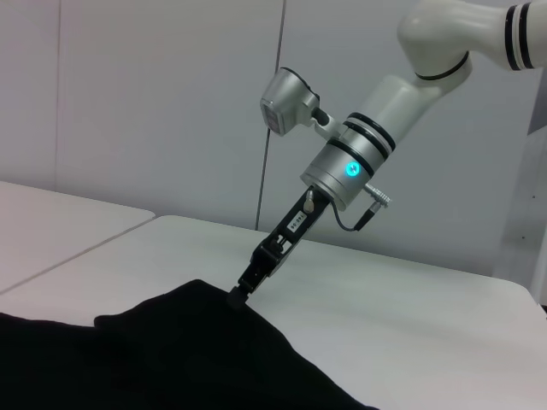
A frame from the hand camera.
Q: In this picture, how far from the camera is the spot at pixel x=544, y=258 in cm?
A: Close to 170.6 cm.
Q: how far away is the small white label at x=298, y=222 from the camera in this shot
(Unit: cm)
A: The small white label at x=298, y=222 sits about 48.5 cm away.
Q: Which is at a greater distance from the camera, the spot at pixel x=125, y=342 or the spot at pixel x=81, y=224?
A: The spot at pixel x=81, y=224, I'd say.
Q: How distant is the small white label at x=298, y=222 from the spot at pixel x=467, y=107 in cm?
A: 40.9 cm or so.
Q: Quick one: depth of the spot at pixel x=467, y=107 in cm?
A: 75.8 cm or so.
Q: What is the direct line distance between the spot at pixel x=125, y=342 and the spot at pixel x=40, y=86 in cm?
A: Looks like 60.3 cm.
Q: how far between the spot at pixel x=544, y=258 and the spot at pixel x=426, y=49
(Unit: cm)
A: Best guess: 148.7 cm.
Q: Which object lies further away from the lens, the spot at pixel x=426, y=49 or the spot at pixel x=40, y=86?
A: The spot at pixel x=40, y=86, it's more distant.
